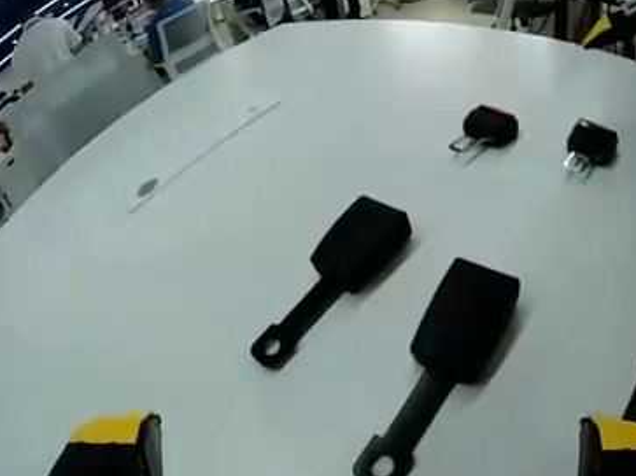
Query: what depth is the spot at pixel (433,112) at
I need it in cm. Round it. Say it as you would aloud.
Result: Forty-two centimetres.
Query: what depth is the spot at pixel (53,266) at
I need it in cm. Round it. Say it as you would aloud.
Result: Forty-six centimetres.
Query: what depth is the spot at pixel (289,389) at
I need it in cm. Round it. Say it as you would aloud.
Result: Twenty-four centimetres.
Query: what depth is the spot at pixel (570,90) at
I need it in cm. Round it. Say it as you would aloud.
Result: Thirty-nine centimetres.
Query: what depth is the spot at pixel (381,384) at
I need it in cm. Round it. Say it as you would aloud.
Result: Twenty-two centimetres.
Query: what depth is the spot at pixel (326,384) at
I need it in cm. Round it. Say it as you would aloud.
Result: Twenty-three centimetres.
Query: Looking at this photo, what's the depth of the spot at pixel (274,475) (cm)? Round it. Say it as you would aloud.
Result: Twenty centimetres.
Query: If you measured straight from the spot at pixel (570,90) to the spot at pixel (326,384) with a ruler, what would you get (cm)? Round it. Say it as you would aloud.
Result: Forty-eight centimetres.
